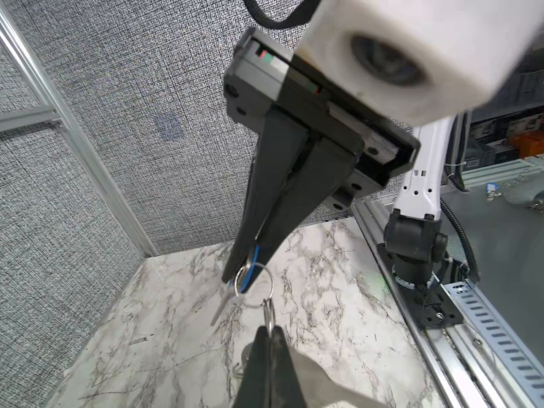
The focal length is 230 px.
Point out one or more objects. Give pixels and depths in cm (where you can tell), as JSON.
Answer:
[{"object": "pale key", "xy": [221, 309], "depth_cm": 51.2}, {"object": "keyring", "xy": [272, 288]}]

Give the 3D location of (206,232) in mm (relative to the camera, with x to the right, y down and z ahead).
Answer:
(-231, 94, 800)

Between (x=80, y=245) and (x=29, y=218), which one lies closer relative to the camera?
(x=29, y=218)

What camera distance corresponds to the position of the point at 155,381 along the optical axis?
1.367ft

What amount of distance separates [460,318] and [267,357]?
17.56 inches

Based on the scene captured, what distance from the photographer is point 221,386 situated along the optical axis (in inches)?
2.41

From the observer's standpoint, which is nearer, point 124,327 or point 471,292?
point 471,292

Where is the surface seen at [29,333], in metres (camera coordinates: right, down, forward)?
(-0.518, 0.256, 0.467)

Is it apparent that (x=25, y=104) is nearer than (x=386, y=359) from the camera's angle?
No

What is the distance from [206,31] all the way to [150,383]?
704 mm

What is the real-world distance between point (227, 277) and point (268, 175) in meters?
0.051

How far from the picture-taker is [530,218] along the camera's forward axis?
1.682ft

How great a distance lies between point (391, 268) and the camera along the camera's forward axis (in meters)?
0.484

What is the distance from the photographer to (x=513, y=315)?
0.366 metres

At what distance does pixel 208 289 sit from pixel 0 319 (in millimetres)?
400

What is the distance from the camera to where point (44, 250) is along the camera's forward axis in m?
0.528

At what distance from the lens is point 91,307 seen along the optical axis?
601mm

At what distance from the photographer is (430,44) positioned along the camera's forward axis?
0.034 m
